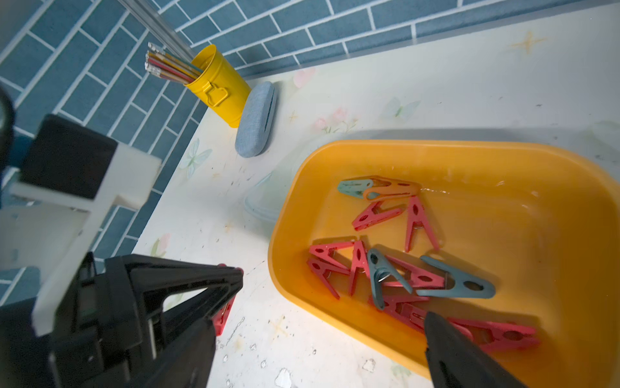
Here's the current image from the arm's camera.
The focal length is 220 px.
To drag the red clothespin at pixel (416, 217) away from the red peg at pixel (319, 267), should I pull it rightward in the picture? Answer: yes
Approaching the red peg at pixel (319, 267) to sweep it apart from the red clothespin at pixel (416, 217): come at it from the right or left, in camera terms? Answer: right
